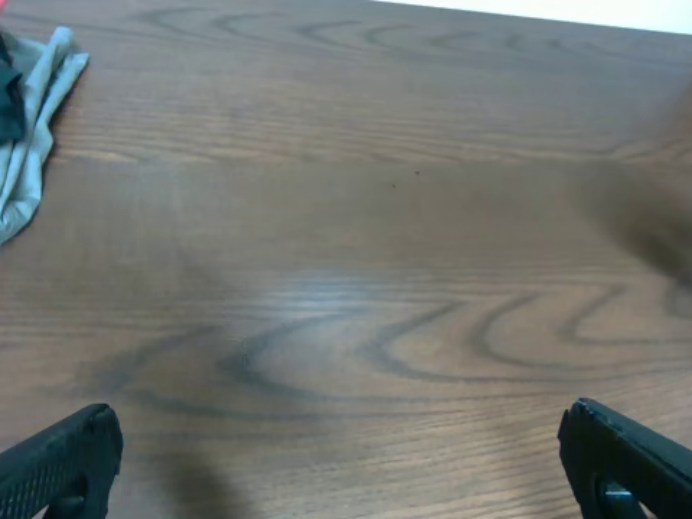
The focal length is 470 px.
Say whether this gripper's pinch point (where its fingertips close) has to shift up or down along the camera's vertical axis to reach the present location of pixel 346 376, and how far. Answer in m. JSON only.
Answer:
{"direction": "down", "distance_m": 0.060}

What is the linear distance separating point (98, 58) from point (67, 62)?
0.127 feet

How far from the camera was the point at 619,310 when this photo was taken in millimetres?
471

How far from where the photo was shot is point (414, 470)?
34.3cm

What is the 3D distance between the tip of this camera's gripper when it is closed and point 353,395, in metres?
0.279

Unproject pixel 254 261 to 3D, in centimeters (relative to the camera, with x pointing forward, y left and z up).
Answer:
(41.4, 8.1, -0.2)

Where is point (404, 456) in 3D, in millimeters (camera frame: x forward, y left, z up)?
(347, -43, -146)

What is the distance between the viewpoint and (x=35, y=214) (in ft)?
1.290

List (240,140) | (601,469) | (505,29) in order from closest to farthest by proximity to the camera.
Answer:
(601,469), (240,140), (505,29)

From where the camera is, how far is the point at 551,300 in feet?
1.508

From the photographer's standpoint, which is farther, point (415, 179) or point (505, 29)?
point (505, 29)

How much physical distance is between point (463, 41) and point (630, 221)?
35.8 cm

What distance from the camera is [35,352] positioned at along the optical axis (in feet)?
1.092

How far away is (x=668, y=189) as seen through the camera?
0.604 meters

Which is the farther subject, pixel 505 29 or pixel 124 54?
pixel 505 29

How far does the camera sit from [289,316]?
39.1cm

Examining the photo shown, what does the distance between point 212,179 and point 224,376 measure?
19.9cm

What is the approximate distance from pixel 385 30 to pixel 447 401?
1.746 ft

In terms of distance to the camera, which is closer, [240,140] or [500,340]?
[500,340]

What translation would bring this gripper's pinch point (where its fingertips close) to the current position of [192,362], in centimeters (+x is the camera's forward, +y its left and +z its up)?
(25.7, 11.5, -4.4)

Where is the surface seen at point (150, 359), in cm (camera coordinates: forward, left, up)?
(34.7, 14.6, -7.5)

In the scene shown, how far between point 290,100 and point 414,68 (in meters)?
0.197

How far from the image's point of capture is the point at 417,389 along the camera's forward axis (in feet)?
1.243

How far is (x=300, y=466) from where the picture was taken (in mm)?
328

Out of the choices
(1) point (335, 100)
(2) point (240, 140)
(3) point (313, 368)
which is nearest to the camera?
(3) point (313, 368)

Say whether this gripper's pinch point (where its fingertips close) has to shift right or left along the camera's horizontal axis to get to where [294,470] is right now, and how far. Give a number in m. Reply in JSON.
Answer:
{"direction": "left", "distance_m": 0.034}
